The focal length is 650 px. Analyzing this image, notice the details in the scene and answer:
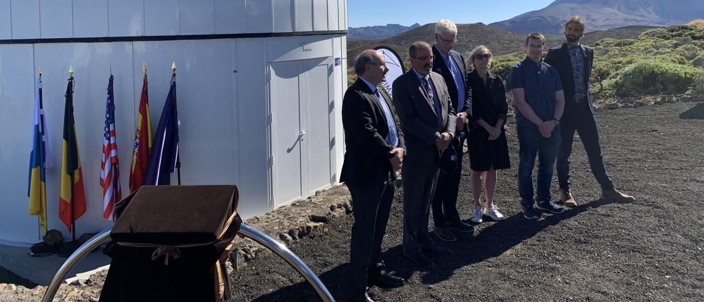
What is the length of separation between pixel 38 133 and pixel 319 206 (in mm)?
3084

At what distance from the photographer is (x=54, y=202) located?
7.32 m

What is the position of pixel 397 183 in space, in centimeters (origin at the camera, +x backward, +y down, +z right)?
(-795, 40, 56)

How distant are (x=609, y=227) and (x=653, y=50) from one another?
953 inches

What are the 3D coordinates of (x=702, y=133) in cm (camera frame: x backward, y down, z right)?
(-1010, -27, 546)

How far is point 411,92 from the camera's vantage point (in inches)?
199

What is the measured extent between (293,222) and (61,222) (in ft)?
9.62

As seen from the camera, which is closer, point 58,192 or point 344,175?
point 344,175

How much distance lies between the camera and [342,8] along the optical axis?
26.6 ft

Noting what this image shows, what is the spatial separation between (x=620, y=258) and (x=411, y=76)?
2258 mm

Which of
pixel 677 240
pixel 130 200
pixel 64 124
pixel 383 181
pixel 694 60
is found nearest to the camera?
pixel 130 200

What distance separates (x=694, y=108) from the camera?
478 inches

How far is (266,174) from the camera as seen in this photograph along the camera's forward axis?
707 centimetres

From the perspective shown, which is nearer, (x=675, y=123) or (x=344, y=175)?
(x=344, y=175)

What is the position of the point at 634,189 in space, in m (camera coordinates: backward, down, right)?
(-7.30, 0.44, 3.18)

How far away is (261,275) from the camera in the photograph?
5245mm

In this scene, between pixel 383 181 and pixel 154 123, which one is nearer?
pixel 383 181

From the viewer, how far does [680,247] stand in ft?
17.8

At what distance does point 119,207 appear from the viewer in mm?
3203

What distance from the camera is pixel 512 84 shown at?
247 inches

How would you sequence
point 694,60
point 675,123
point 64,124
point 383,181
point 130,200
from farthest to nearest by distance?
point 694,60
point 675,123
point 64,124
point 383,181
point 130,200

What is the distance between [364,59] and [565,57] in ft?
9.55

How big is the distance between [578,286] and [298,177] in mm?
3652
